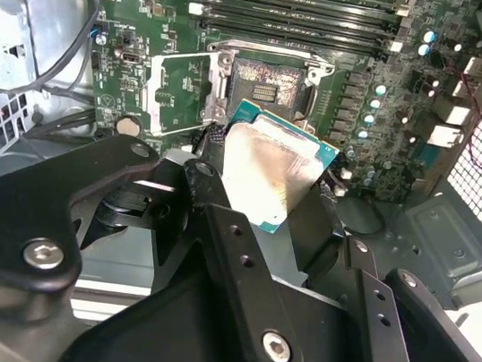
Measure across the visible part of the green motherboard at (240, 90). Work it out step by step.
Real size ≈ 28.9 cm
Edge pixels: (95, 90), (442, 90)
Size in pixels = 442 - 95 = 347 px
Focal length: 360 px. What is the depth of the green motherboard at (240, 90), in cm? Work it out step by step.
Depth = focal length × real size / size in pixels = 360 × 28.9 / 347 = 30.0 cm
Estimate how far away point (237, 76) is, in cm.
28.6
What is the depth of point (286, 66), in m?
0.282
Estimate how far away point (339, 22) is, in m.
0.264
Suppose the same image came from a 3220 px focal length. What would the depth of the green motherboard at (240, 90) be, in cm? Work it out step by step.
Depth = focal length × real size / size in pixels = 3220 × 28.9 / 347 = 268.2 cm
